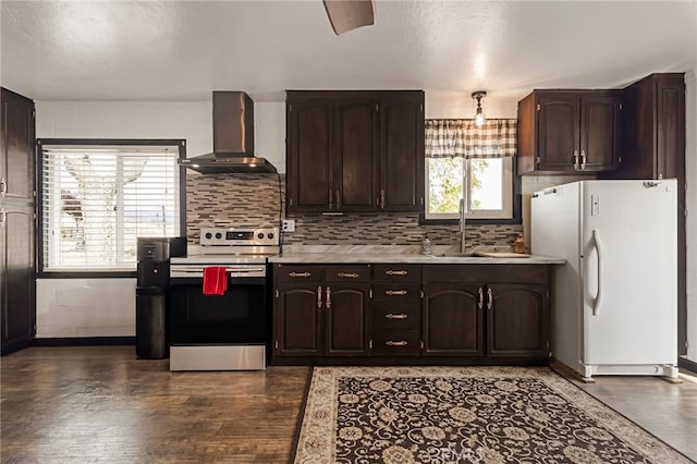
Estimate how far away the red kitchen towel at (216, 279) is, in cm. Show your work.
Endpoints: (215, 266), (215, 295)
True size ≈ 23.4 cm
Apparent size = 295 - 266 = 29 px
Focal length ≈ 380 px
Depth = focal length · true size / apparent size = 380 · 23.4 / 29 = 306.6 cm
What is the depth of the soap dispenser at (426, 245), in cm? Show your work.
Endpoints: (426, 232), (426, 255)
True size ≈ 21.6 cm
Apparent size = 255 - 232 = 23 px
Depth = focal length · true size / apparent size = 380 · 21.6 / 23 = 356.9 cm
